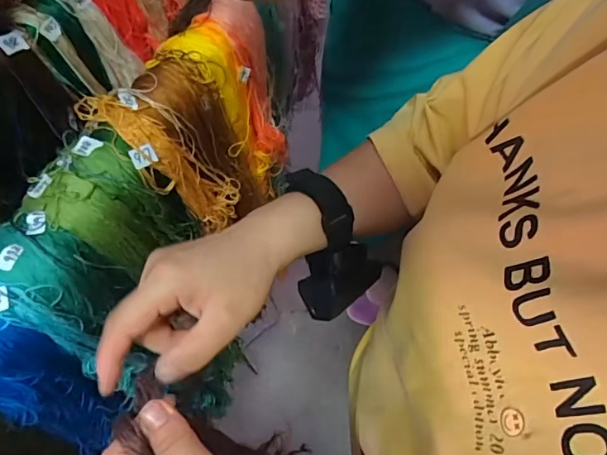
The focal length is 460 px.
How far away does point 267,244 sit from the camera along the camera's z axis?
0.990 ft

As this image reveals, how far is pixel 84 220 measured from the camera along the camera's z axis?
16.60 inches

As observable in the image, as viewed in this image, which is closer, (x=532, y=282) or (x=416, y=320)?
(x=532, y=282)

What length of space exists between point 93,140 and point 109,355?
0.866 feet

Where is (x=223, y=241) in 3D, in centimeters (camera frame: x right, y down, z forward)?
(-5.1, 0.9, 29.3)

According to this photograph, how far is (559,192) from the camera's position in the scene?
0.739ft

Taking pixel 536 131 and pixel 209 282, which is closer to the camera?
pixel 536 131

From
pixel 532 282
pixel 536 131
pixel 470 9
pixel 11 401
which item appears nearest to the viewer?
pixel 532 282

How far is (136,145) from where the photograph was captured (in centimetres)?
45.6

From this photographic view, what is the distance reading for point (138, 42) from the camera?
0.656 meters

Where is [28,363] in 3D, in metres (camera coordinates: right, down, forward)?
(-0.236, 0.117, 0.396)

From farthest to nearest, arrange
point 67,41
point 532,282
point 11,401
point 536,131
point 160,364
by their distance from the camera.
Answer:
point 67,41 → point 11,401 → point 160,364 → point 536,131 → point 532,282

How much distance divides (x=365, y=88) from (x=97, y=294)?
0.411 m

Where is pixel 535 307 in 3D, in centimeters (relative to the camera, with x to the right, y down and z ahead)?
(10.6, 3.6, 21.0)

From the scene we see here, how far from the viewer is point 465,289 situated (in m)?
0.253

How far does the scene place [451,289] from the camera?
26.1 centimetres

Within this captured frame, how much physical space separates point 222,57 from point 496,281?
413 mm

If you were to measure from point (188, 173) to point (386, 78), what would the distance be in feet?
0.874

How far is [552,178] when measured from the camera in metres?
0.231

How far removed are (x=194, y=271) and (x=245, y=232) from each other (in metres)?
0.046

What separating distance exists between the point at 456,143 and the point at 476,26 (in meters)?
0.216

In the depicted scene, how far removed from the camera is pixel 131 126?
0.460m
